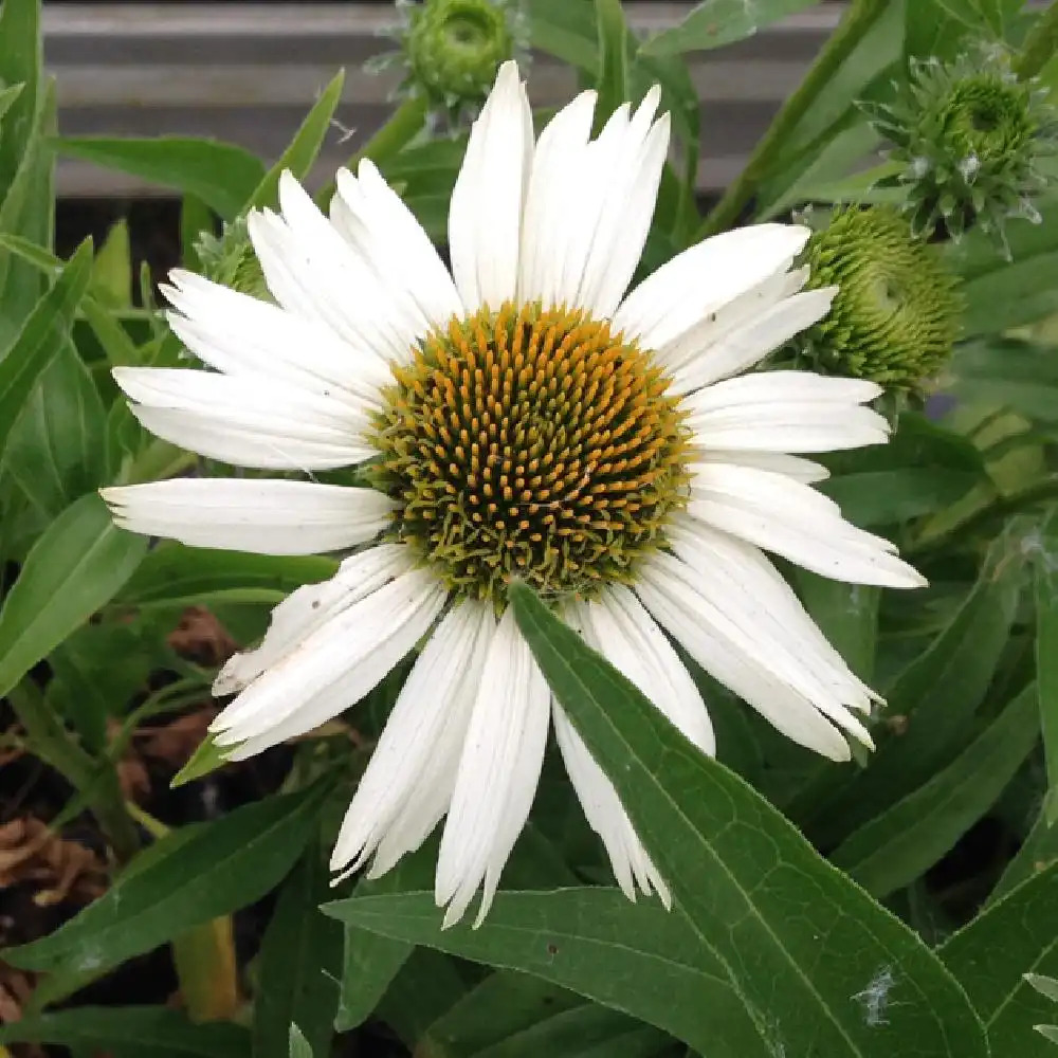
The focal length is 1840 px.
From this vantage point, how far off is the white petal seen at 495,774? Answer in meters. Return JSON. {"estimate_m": 0.19}
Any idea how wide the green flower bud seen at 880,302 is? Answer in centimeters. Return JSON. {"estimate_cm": 2}
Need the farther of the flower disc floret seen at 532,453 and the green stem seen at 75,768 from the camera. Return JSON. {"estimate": "green stem"}
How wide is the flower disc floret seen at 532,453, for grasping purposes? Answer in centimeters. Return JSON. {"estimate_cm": 3}
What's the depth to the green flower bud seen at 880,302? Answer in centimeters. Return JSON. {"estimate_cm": 21}
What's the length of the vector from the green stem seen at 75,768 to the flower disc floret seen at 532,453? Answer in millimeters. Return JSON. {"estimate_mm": 75}
